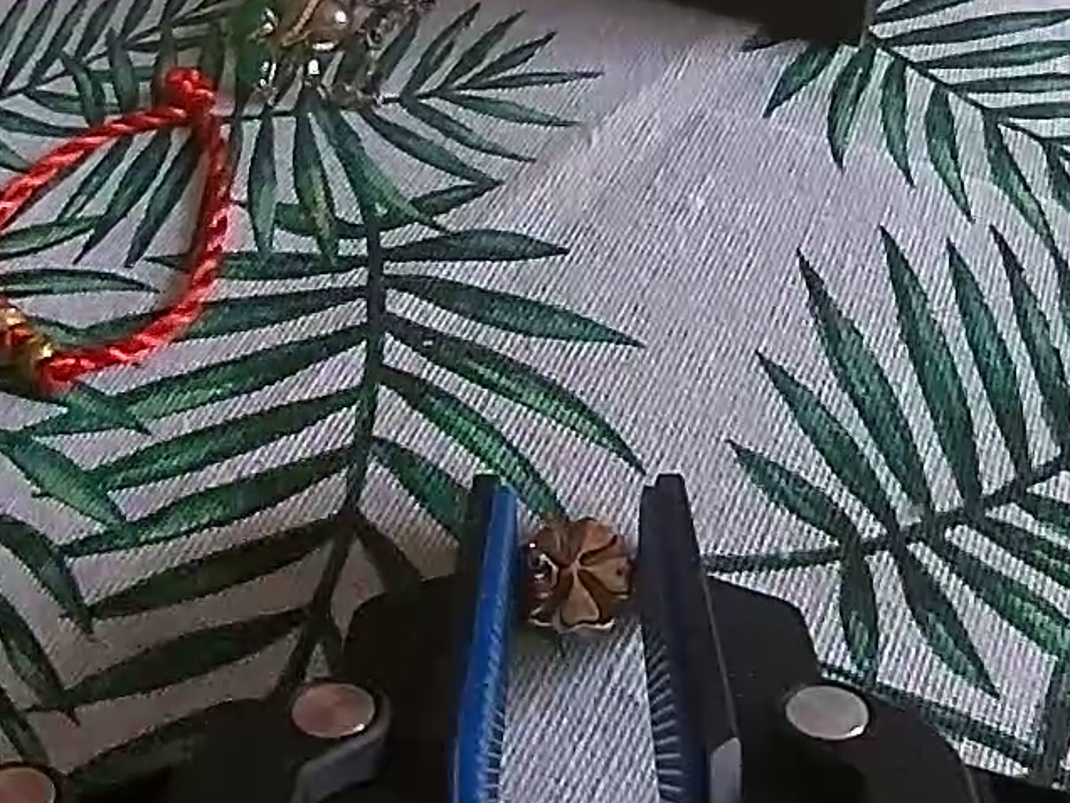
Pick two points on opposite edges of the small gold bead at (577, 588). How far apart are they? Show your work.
Physical size ~ 1.4 cm
Edge pixels: (577, 519), (577, 630)
Size in pixels = 630 - 519 = 111 px
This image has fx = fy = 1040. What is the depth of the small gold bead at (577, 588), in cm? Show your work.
Distance from the camera = focal length * physical size / size in pixels = 1040 * 1.4 / 111 = 13.1 cm
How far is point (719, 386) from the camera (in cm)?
14.5
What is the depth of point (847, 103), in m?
0.18
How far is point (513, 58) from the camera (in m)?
0.20
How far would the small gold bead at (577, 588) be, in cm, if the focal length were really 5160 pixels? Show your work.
Distance from the camera = focal length * physical size / size in pixels = 5160 * 1.4 / 111 = 65.1 cm
